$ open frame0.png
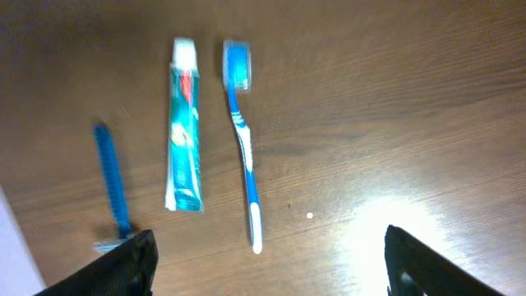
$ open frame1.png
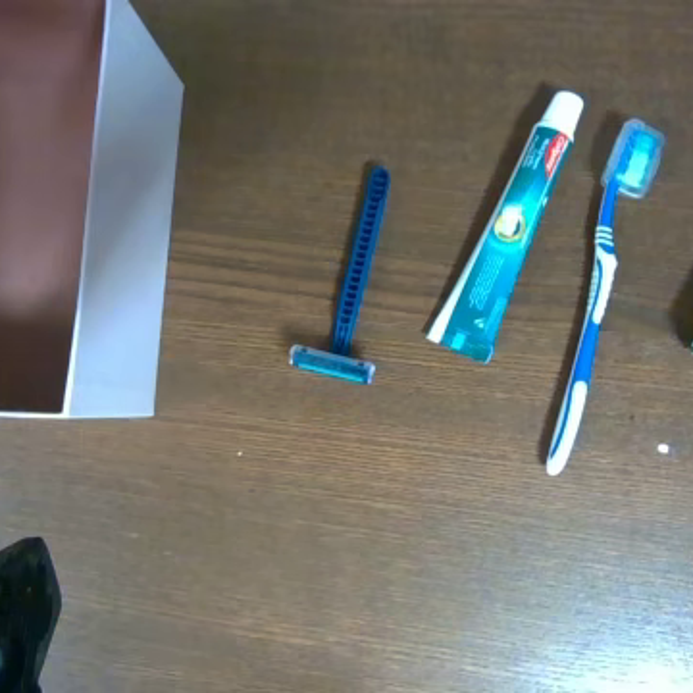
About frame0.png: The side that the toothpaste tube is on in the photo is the left.
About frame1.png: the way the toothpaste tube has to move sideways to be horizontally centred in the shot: left.
